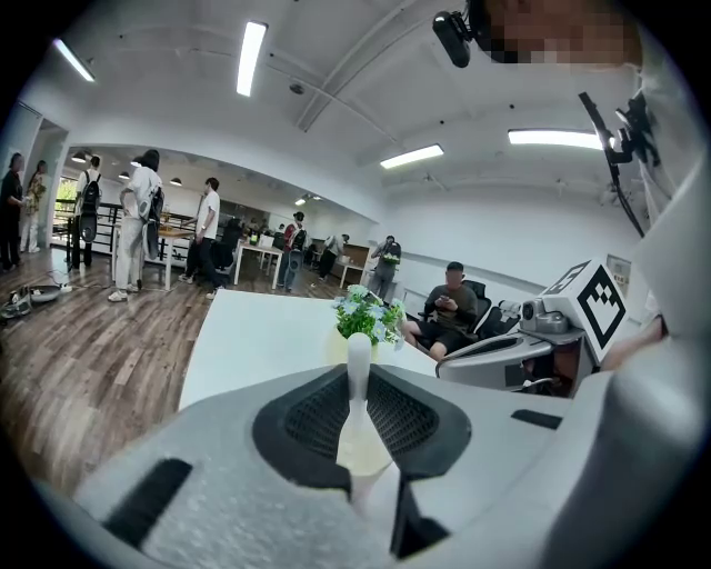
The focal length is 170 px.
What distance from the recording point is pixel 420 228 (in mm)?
3658

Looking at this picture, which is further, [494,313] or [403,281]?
[403,281]

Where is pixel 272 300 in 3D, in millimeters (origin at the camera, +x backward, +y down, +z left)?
(-610, 63, 325)

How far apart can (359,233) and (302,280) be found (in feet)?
7.909

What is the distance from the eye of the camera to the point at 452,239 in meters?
3.057

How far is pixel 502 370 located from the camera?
9.9 centimetres

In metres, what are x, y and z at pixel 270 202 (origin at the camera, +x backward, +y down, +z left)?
(-4.662, -2.582, 2.714)

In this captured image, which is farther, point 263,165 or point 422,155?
point 263,165

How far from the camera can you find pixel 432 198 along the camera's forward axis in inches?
135.45

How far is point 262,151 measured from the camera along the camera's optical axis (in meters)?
2.562

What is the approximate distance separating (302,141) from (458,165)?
3.246 metres

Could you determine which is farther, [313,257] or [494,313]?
[313,257]

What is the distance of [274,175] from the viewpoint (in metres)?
2.861

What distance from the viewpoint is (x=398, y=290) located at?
402.5 centimetres

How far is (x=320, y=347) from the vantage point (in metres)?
0.415

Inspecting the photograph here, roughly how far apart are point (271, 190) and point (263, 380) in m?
5.889

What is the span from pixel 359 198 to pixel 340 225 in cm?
152.6

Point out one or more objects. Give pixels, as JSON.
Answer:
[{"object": "white toothbrush", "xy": [359, 359]}]
